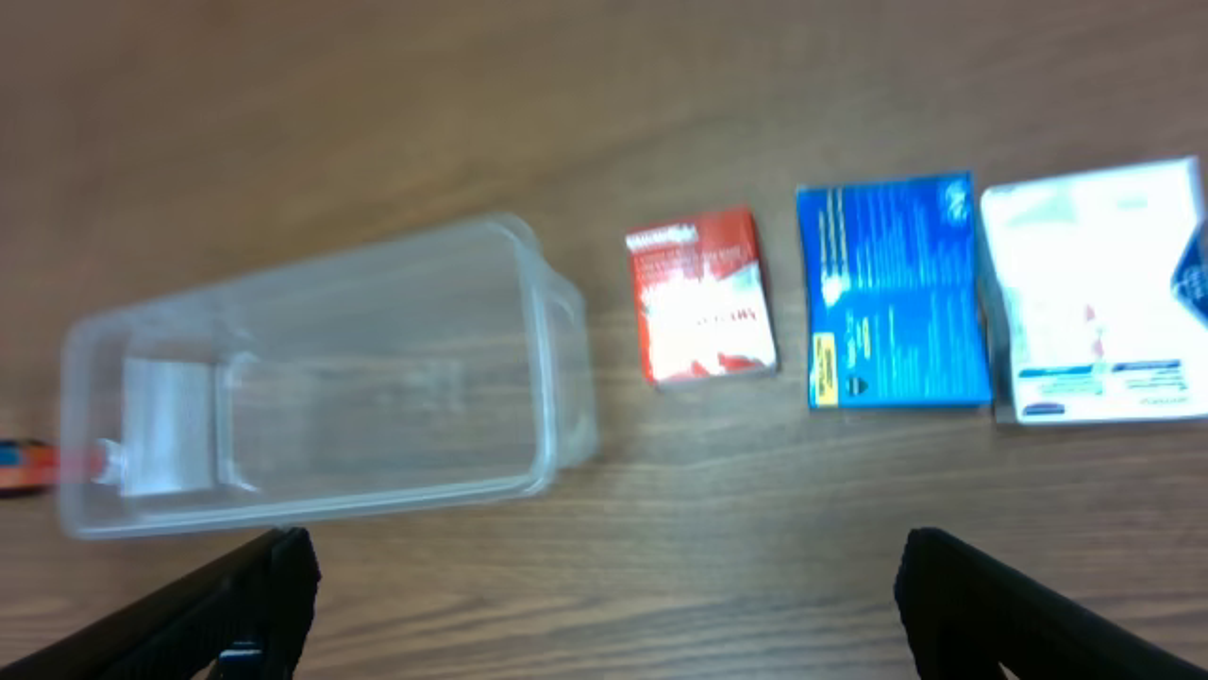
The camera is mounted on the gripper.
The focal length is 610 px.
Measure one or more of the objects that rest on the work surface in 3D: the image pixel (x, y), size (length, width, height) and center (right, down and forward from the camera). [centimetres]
- clear plastic container: [450, 365]; [31.5, 15.1, 9.8]; [-16.2, 3.2, 36.9] cm

